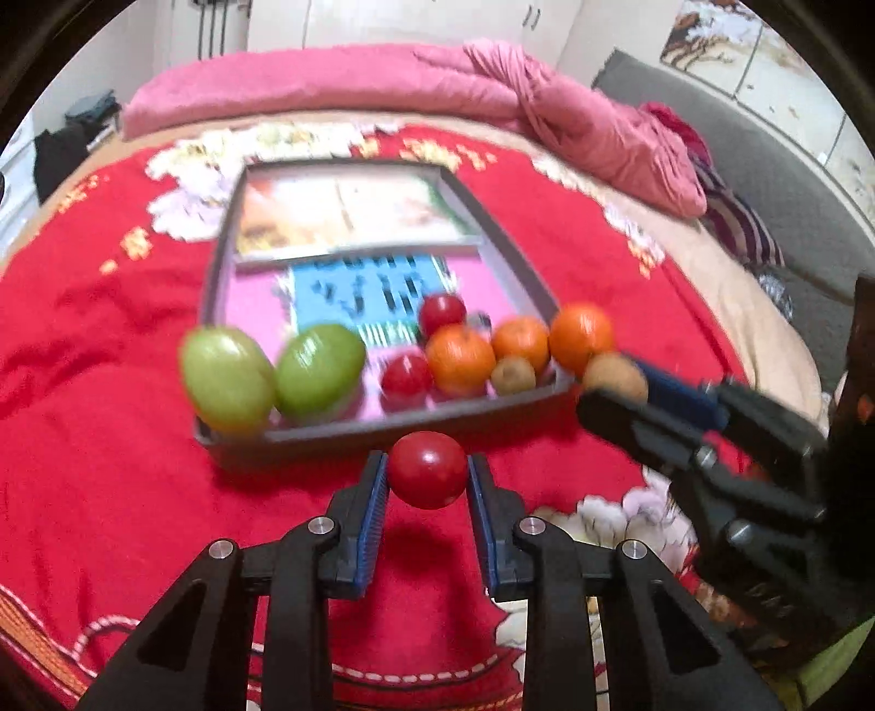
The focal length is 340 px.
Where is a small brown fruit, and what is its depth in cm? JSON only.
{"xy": [513, 375], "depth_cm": 17.3}
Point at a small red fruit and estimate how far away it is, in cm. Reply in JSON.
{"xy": [427, 469], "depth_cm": 10.4}
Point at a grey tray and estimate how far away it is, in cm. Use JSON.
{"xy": [350, 435], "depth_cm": 14.3}
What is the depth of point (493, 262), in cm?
28.0
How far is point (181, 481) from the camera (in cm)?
12.9
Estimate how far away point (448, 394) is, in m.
0.191
